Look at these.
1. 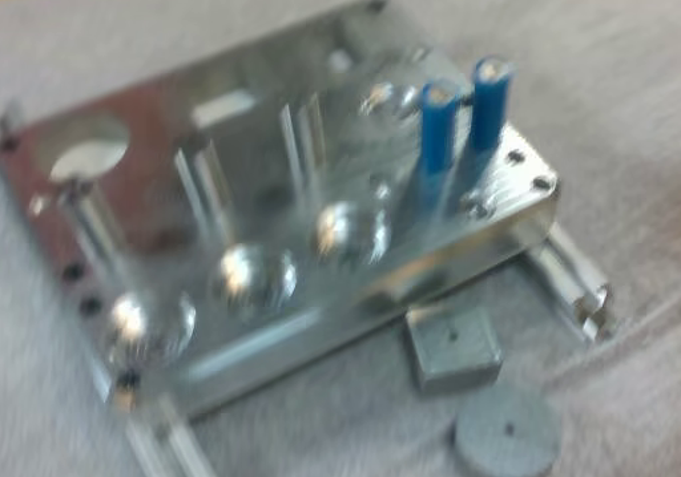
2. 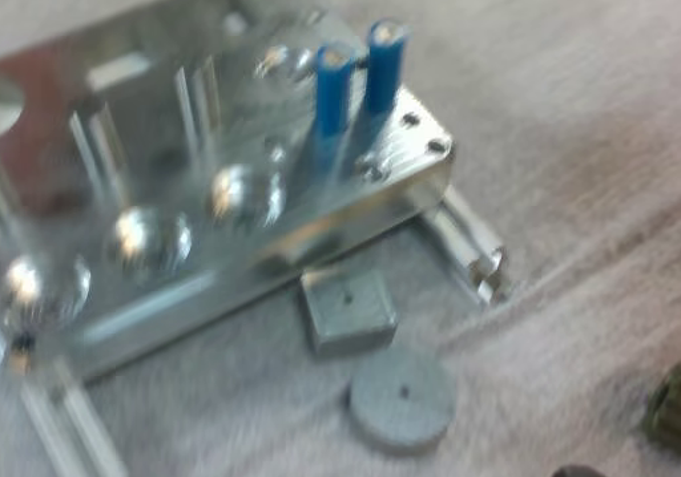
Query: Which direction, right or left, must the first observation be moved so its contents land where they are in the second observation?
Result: left
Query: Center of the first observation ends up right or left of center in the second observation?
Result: left
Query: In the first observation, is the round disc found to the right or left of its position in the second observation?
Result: right
